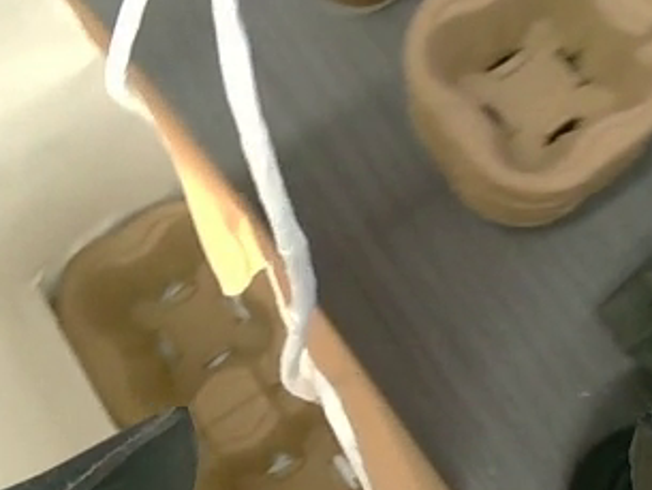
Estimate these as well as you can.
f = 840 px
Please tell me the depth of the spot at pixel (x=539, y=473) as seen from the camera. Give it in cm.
approximately 42.0 centimetres
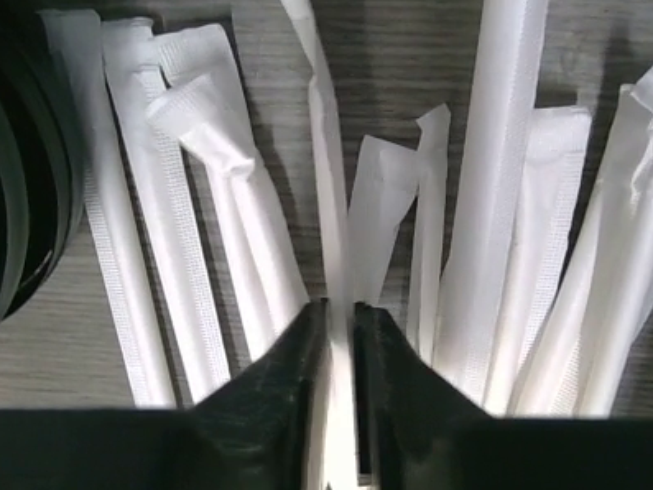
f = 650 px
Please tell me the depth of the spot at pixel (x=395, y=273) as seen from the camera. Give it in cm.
approximately 15.2 centimetres
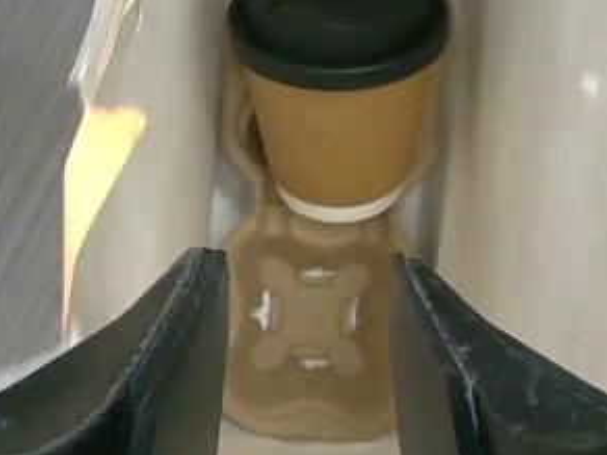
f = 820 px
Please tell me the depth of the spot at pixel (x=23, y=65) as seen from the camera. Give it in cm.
approximately 47.1 centimetres
